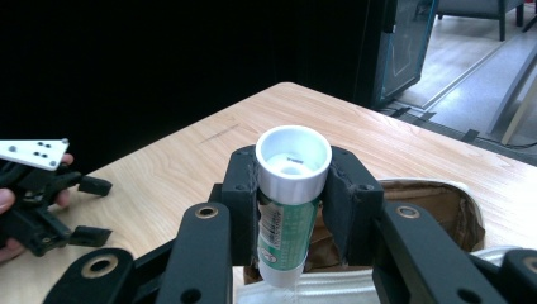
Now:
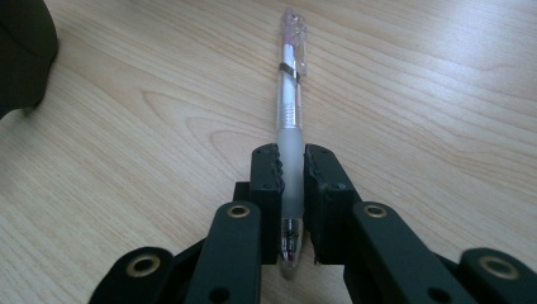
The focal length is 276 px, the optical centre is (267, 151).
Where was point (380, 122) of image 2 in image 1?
out of view
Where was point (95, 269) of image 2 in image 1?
out of view
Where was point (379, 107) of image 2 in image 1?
out of view
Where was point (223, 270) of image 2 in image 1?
on the gripper
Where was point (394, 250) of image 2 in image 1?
on the gripper
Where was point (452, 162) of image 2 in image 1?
out of view
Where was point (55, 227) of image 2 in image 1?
out of view
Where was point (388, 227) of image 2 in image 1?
on the gripper
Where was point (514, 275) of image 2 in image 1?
on the gripper
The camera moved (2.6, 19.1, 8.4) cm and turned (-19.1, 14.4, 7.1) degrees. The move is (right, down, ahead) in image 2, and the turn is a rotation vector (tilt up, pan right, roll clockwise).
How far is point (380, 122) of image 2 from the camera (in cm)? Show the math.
Same point in image 1: out of view, so can't triangulate
Estimated depth ≈ 13.2 cm
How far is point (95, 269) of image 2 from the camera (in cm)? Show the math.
Same point in image 1: out of view, so can't triangulate
Estimated depth ≈ 9.7 cm
